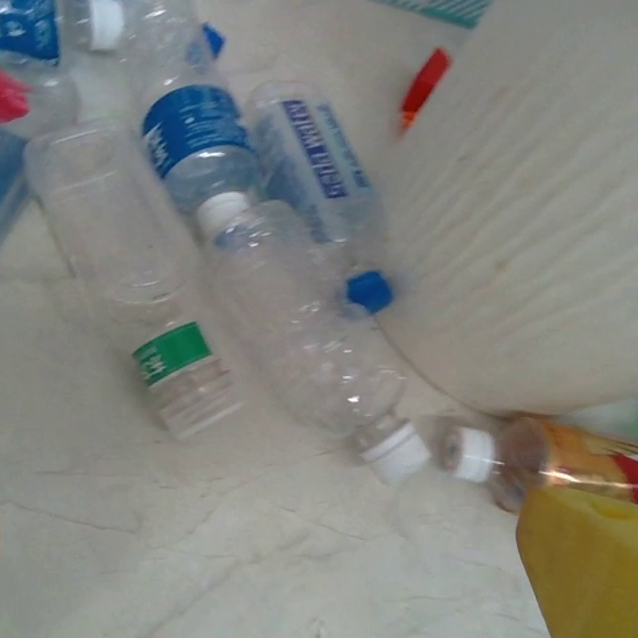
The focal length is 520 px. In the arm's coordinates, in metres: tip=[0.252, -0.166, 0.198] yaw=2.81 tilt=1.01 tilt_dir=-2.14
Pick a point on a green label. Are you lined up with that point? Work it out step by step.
Green label: pixel (184, 346)
Going straight down, the gripper lands at: (120, 575)
Offset right in the image: about 0.013 m
Offset up in the image: about 0.098 m
Image right, in the arm's axes = (cos(yaw), sin(yaw)) = (cos(2.81), sin(2.81)) = (-0.946, 0.326)
Image up, in the arm's axes = (-sin(yaw), cos(yaw)) = (-0.326, -0.946)
Move = offset right * image right + offset up * image up = 0.013 * (-0.946, 0.326) + 0.098 * (-0.326, -0.946) = (-0.044, -0.088) m
Target = tip + move = (0.252, -0.166) + (-0.044, -0.088) = (0.208, -0.254) m
Length of the move = sqrt((-0.044)^2 + (-0.088)^2) = 0.098 m
Lined up (within 0.02 m)? 0.098 >= 0.02, so no
